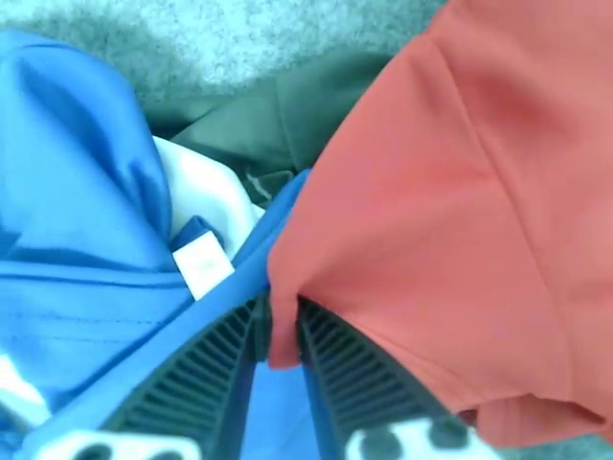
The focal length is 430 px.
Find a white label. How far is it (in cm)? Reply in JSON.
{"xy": [203, 263], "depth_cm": 12.9}
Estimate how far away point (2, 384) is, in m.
0.157
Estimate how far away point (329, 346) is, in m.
0.107
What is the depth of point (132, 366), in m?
0.119
